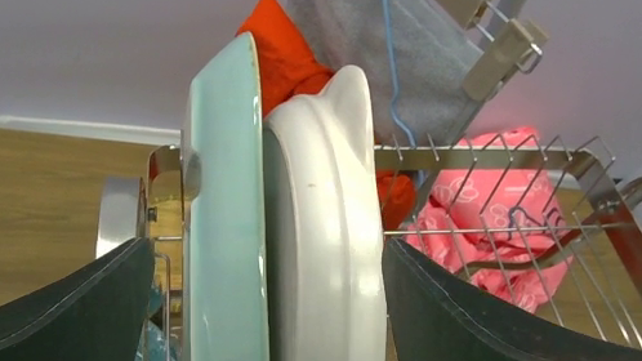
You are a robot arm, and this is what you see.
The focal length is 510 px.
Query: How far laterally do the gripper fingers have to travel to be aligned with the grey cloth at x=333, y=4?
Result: Estimate: 2in right.
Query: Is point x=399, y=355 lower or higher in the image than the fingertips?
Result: In the image, point x=399, y=355 appears lower than the fingertips.
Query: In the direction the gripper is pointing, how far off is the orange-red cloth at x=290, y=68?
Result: 12in in the pointing direction.
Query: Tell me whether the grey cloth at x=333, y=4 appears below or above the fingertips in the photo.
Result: The grey cloth at x=333, y=4 appears above the fingertips in the photo.
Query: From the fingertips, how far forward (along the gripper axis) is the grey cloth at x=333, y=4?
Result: 13in more.
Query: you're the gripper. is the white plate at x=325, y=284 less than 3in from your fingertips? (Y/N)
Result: Y
